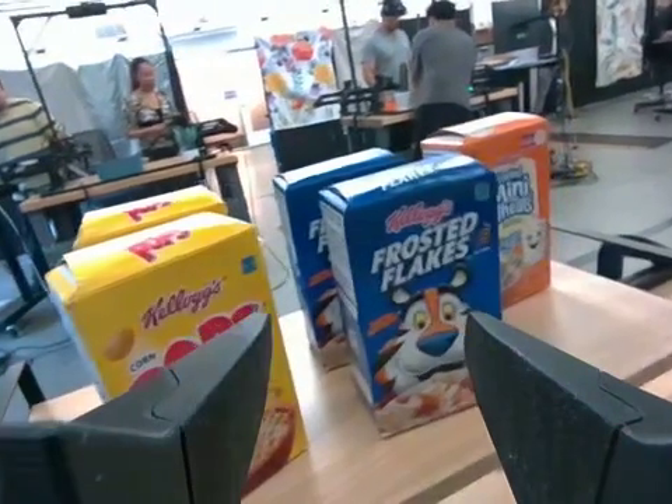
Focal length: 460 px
**Question:** How far ahead of the fingertips is the blue cereal box at (412, 214), measured along the gripper's pointing direction?
(A) 6cm (B) 9cm
**Answer:** B

**Question:** Up or down, and how much, to bring the fingers in line with the orange box at (503, 139) in the wrist camera picture?
(A) up 3cm (B) down 3cm
**Answer:** A

**Question:** How far into the scene is the orange box at (503, 139), counting from the camera?
(A) 198cm (B) 54cm (C) 28cm (D) 103cm
**Answer:** C

**Question:** how far left or right do the fingers have to go to be in line with the blue cereal box at (412, 214)
(A) left 2cm (B) right 2cm
**Answer:** B

**Question:** find the forward offset of the yellow cereal box at (114, 221) from the fingertips along the gripper's pointing direction
(A) 25cm (B) 12cm (C) 6cm
**Answer:** B

**Question:** Where is the yellow cereal box at (114, 221) left-right relative to the gripper fingers, and how far?
(A) left 12cm (B) right 12cm
**Answer:** A

**Question:** what sideways move puts the gripper in line with the orange box at (503, 139)?
(A) right 9cm (B) left 9cm
**Answer:** A

